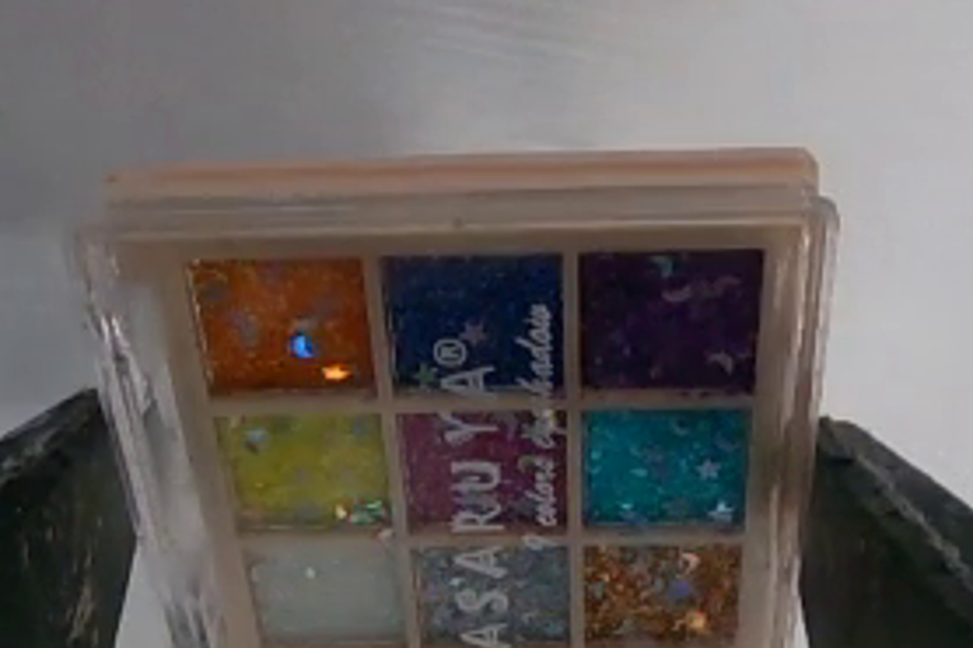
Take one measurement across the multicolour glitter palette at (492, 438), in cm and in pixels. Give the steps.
True size ≈ 6.9 cm
Edges: (119, 443), (809, 434)
Size in the image = √((809 - 119)² + (443 - 434)²) = 690 px
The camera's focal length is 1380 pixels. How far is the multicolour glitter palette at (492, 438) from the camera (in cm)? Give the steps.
Depth = focal length × true size / size in the image = 1380 × 6.9 / 690 = 13.8 cm
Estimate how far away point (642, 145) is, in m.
0.199
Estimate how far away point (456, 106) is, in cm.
18.2
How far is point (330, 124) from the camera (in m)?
0.175
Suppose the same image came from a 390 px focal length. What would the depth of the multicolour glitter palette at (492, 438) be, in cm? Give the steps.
Depth = focal length × true size / size in the image = 390 × 6.9 / 690 = 3.9 cm
